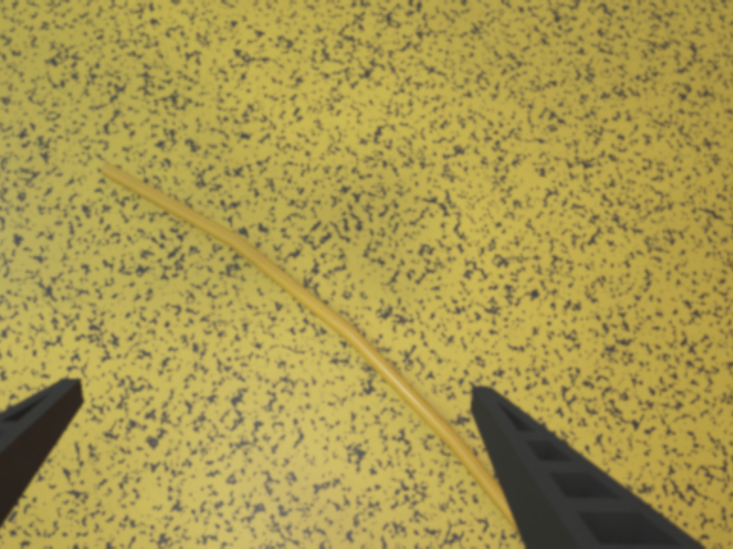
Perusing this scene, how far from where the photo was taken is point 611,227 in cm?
20.1

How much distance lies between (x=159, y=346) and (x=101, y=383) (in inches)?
0.82

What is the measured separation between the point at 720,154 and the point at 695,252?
0.042 metres

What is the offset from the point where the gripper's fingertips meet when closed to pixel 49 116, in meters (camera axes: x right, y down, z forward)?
(-0.090, -0.086, 0.049)

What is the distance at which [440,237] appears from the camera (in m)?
0.192

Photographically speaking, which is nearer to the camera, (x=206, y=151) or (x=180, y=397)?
(x=180, y=397)

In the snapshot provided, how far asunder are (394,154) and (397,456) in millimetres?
104

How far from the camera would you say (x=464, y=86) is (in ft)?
0.683

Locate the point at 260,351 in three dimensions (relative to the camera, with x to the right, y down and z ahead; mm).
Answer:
(-35, 25, 174)

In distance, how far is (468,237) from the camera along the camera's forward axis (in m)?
0.193

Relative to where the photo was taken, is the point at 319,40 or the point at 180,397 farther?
the point at 319,40

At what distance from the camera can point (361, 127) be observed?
0.198m

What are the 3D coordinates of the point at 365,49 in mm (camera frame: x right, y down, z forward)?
(-1, -86, 207)

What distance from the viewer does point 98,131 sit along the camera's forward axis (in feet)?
0.605

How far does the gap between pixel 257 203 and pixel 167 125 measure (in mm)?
44

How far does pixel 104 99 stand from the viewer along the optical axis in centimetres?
18.8

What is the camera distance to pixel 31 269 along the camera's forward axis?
17.0cm

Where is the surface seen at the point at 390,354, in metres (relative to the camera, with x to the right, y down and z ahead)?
(0.007, 0.026, 0.179)

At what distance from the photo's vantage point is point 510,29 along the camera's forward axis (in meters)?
0.217

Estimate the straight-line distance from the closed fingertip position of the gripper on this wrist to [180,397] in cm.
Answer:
5.0

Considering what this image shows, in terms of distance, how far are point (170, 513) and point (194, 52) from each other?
15.9 centimetres

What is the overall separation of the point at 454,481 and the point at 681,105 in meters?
0.166
